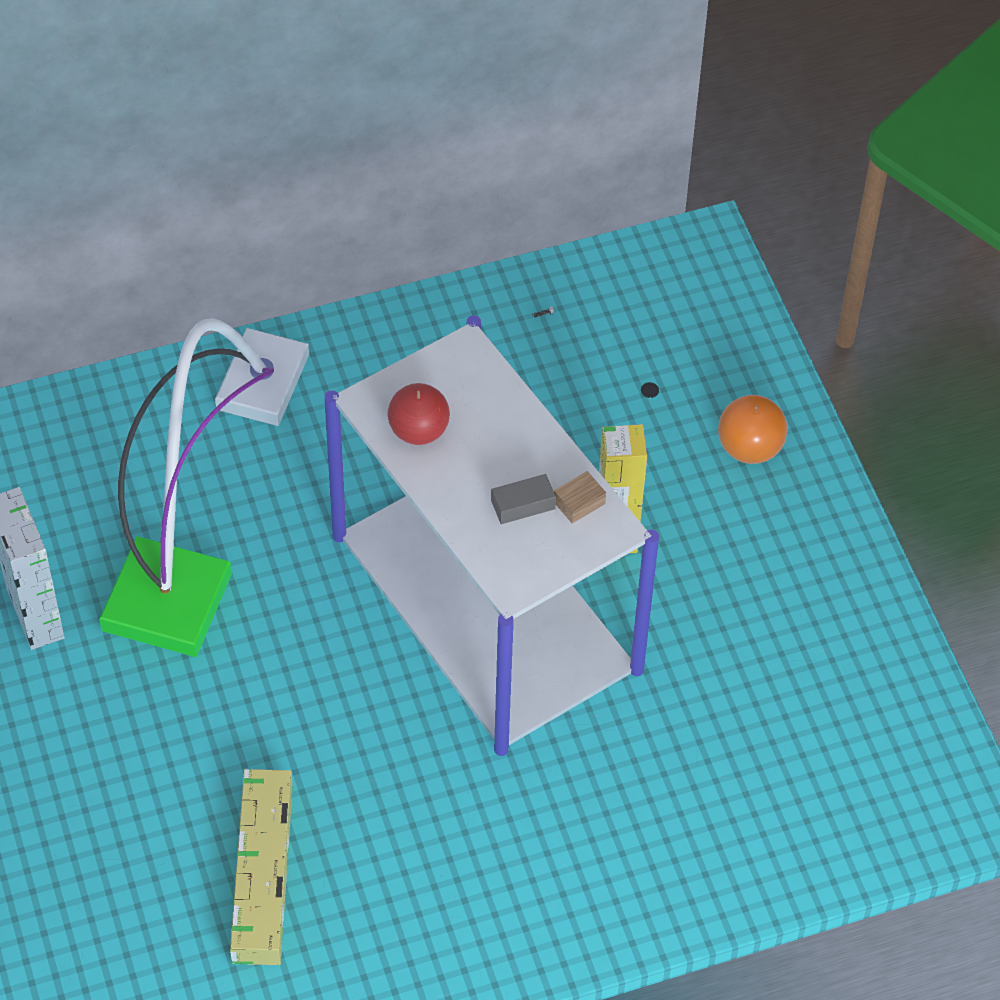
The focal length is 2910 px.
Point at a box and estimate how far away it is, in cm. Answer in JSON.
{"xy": [261, 867], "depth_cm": 298.9}
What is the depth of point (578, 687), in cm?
314.6
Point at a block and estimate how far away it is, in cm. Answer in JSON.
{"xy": [523, 499], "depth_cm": 293.5}
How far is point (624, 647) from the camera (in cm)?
318.4
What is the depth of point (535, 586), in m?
2.91
